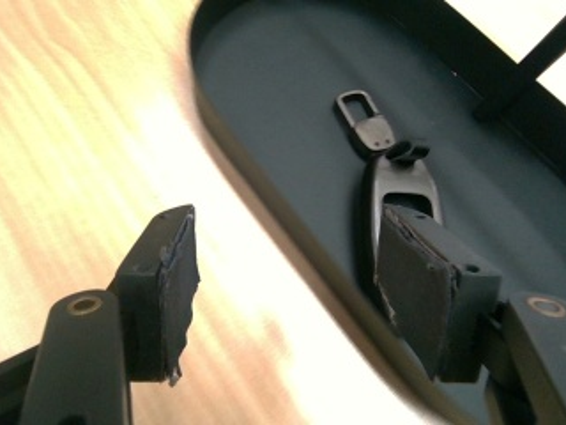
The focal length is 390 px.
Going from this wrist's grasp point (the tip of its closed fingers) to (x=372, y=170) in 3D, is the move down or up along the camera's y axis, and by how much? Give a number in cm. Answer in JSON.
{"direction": "up", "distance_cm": 2.7}

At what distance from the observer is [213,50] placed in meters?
0.231

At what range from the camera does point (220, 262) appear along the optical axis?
0.606 feet

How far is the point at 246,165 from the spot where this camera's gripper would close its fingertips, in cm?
8.5

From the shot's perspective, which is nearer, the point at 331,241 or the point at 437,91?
the point at 331,241

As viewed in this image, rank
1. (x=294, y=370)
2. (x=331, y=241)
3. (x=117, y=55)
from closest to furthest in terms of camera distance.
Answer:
(x=294, y=370) → (x=331, y=241) → (x=117, y=55)

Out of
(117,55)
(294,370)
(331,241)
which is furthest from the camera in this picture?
(117,55)

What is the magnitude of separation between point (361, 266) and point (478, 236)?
6.6cm

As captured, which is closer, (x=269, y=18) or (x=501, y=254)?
(x=501, y=254)

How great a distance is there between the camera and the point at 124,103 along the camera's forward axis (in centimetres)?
21.0

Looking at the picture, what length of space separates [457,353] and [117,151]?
0.600 feet

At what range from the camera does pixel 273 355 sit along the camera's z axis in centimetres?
17.3

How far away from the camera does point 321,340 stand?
0.179 metres

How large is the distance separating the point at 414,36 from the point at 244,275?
0.615 ft

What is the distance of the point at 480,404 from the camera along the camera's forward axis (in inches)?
6.79

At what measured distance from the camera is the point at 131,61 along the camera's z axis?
0.725 feet

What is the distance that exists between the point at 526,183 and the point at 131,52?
0.240 meters

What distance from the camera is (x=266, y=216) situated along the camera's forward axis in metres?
0.197

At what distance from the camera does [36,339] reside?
16.0 centimetres

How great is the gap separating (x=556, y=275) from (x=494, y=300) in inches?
6.64

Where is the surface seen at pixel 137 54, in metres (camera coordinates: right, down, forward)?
(-0.087, -0.095, 0.223)

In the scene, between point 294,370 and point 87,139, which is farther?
point 87,139

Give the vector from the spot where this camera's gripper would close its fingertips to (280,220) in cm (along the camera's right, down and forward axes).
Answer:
(-0.2, -0.2, 8.1)

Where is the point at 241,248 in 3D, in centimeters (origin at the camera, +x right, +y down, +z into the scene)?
(-2.1, 1.8, 18.9)

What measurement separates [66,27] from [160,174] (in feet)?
0.388

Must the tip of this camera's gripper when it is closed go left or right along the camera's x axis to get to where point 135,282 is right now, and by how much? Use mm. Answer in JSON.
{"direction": "left", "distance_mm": 27}

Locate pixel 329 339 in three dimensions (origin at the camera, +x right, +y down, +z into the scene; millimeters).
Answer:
(21, 58, 179)
